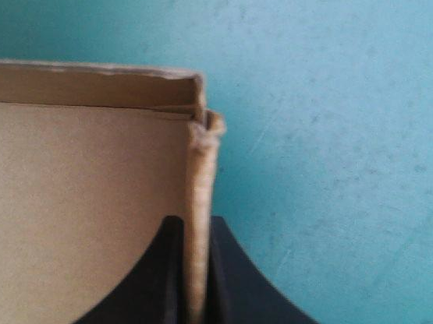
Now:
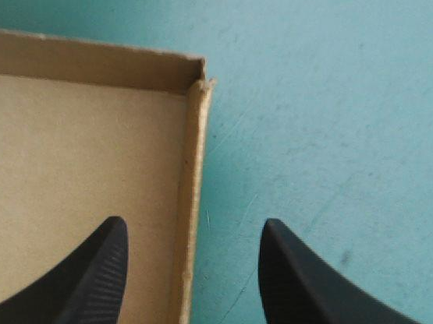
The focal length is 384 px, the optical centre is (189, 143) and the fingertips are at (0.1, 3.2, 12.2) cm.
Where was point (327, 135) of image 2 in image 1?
[391, 155]
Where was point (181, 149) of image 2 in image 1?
[177, 193]
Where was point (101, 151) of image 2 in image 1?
[63, 200]
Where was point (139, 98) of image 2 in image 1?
[111, 121]
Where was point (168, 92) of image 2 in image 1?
[153, 110]
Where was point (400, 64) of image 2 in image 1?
out of view
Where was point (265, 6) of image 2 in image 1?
out of view
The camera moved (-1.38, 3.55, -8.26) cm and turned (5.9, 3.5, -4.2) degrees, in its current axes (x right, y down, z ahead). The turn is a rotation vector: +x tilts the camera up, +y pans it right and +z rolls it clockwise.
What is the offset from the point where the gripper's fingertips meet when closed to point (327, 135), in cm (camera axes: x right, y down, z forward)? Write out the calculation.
Same point in image 1: (391, 155)
Lens distortion: small
Without the rotation = (391, 155) rotated by (-5.9, -3.5, 4.2) degrees = (361, 208)
Shift in y = 208 - 135 = 73 px
Pixels from centre = 208 - 143 = 65 px
Depth = (focal length * move down - pixels from centre * move ahead) / shift = (384 * 3.55 - 65 * (-8.26)) / 73 = (1363.2 - (-536.9)) / 73 = 1900.1 / 73 = 26.0 cm
Right of the camera = (x - centre x) * depth / focal length = (327 - 189) * 26.0 / 384 = 9.3 cm
Down from the camera = (y - centre y) * depth / focal length = (135 - 143) * 26.0 / 384 = -0.5 cm
From the fingertips = (right, down, depth) - fingertips = (9.3, -0.5, 26.0) - (0.1, 3.2, 12.2) = (9.2, -3.7, 13.8) cm
Would the fingertips close on that exact spot? no
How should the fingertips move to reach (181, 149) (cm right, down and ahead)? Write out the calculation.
Same point in image 1: (177, 193)
Lens distortion: small
Without the rotation = (177, 193) rotated by (-5.9, -3.5, 4.2) degrees = (148, 232)
Shift in y = 232 - 149 = 83 px
Pixels from centre = 232 - 143 = 89 px
Depth = (focal length * move down - pixels from centre * move ahead) / shift = (384 * 3.55 - 89 * (-8.26)) / 83 = (1363.2 - (-735.14)) / 83 = 2098.34 / 83 = 25.3 cm
Right of the camera = (x - centre x) * depth / focal length = (181 - 189) * 25.3 / 384 = -0.5 cm
Down from the camera = (y - centre y) * depth / focal length = (149 - 143) * 25.3 / 384 = 0.4 cm
From the fingertips = (right, down, depth) - fingertips = (-0.5, 0.4, 25.3) - (0.1, 3.2, 12.2) = (-0.6, -2.8, 13.1) cm
Would the fingertips close on that exact spot? no
